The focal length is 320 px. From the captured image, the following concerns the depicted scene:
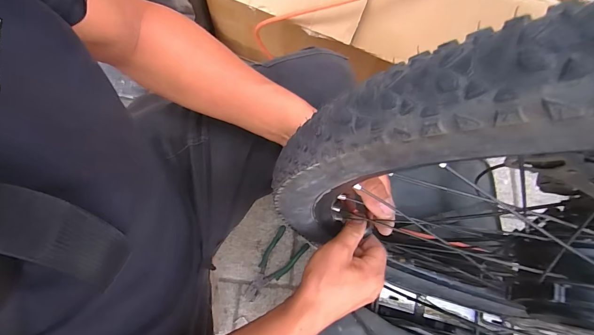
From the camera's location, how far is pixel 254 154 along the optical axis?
45.7cm

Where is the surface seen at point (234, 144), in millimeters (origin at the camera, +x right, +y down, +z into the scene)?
(-87, -32, 452)

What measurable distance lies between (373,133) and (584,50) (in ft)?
0.259

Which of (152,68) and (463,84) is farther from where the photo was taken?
(152,68)

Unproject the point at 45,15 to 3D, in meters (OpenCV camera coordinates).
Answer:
(-0.162, -0.098, 0.210)

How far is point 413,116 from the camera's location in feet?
0.458

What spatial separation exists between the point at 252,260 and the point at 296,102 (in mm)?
584

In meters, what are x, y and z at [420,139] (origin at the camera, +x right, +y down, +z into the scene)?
(0.053, -0.012, 0.140)

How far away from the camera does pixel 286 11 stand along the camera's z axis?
604 mm

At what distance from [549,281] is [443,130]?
9.66 inches

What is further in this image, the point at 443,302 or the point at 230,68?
the point at 443,302

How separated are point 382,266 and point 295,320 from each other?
11.8cm

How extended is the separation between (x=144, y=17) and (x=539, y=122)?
0.369 m

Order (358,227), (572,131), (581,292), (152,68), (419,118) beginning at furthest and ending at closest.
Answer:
(358,227)
(152,68)
(581,292)
(419,118)
(572,131)

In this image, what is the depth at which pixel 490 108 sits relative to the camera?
0.382 ft

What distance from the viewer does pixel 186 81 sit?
35.9 cm

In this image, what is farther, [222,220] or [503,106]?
[222,220]

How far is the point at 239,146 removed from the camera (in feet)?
1.486

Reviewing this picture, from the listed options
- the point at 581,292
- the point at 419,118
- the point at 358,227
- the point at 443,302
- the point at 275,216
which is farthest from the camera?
the point at 275,216

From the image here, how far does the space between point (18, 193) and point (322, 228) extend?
315 mm

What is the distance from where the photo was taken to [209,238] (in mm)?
462

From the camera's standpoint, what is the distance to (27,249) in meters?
0.151

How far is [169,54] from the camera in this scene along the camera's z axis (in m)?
0.345
